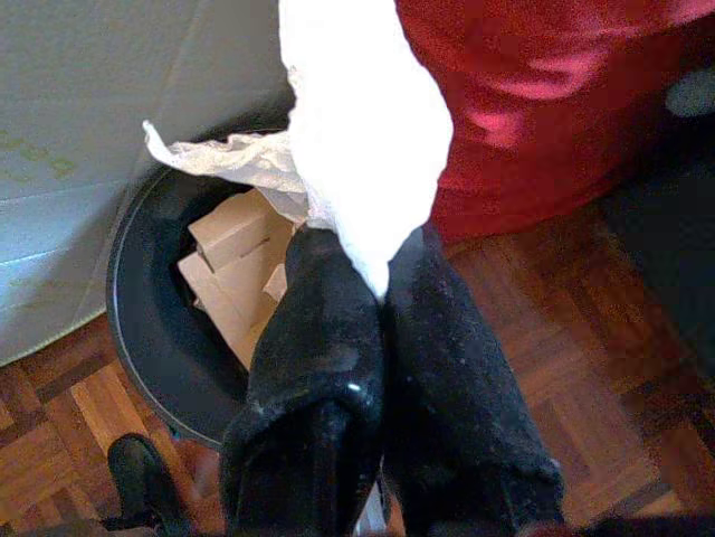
Operator: Figure out whether the spot at 83,173 or the spot at 51,478 is nearer the camera.
Robot: The spot at 83,173.
Operator: Which of the spot at 56,493 and the spot at 266,159 is at the greater distance from the camera?
Robot: The spot at 56,493.
Operator: Quick one: depth of the spot at 110,364?
Robot: 689 millimetres.
Operator: Depth reading at the spot at 50,367?
Robot: 700 millimetres.
Operator: What's the range from the camera to the spot at 105,111?
Robot: 309 millimetres.
Operator: Roughly how far is the spot at 105,111 from the spot at 50,367 in the actual scene?
Robot: 561 millimetres.
